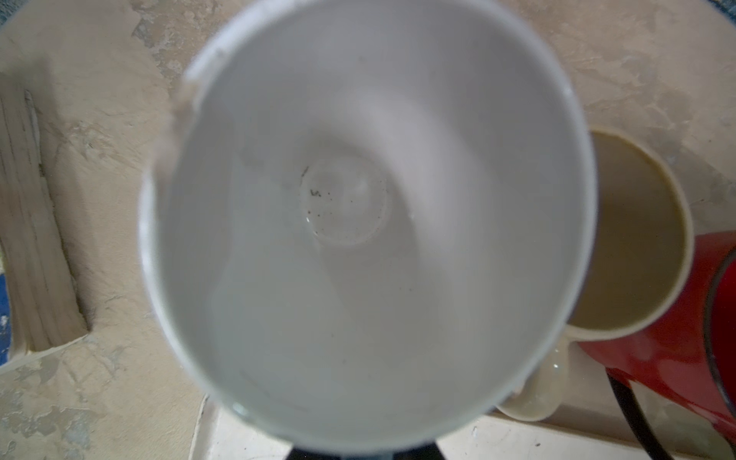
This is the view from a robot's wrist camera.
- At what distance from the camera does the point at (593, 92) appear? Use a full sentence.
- Relative to the camera, the point at (593, 92) sits at a depth of 20.7 cm.
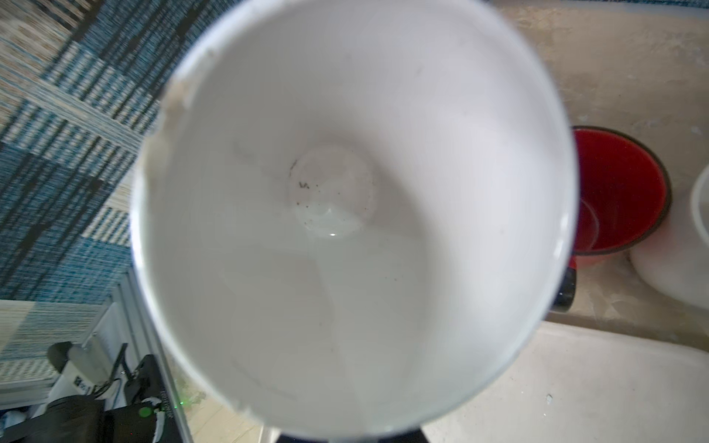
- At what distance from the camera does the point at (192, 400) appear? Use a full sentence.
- Relative to the camera, the point at (192, 400) sits at a depth of 36.4 cm.
